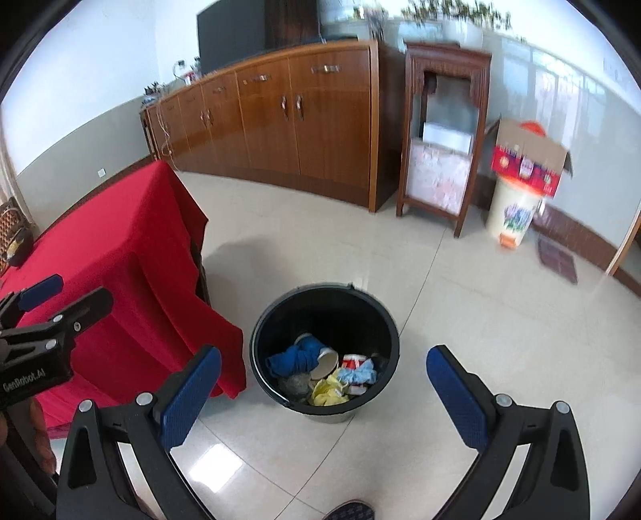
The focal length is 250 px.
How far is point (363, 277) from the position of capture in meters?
0.803

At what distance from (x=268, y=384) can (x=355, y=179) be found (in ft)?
3.082

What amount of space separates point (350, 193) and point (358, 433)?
97.1 cm

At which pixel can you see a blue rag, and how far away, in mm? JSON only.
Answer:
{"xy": [295, 358], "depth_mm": 422}

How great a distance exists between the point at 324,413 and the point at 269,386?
0.088m

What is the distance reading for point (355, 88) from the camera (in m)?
0.731

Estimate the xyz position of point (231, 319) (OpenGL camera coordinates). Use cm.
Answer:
(-28.0, -13.3, -70.7)

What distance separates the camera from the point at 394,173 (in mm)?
1107

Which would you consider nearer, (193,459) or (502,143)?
(193,459)

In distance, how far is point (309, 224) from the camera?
104.1 cm

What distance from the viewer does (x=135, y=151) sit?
196.7cm

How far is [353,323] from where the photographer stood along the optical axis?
0.496 m

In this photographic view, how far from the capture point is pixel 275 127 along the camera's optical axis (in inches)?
41.51

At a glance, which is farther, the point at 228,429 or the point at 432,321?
the point at 432,321

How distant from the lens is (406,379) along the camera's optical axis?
0.548 meters

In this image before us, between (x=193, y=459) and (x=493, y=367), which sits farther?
(x=493, y=367)

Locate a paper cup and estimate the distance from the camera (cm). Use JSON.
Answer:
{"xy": [325, 360], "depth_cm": 47.0}

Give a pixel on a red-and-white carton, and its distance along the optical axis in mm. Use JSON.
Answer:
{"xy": [353, 362], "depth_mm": 472}

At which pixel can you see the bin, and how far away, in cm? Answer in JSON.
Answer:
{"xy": [325, 291], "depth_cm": 46.3}

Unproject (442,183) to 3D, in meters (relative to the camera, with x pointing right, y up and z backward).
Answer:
(0.471, 0.369, -0.848)

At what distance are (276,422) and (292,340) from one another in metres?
0.208
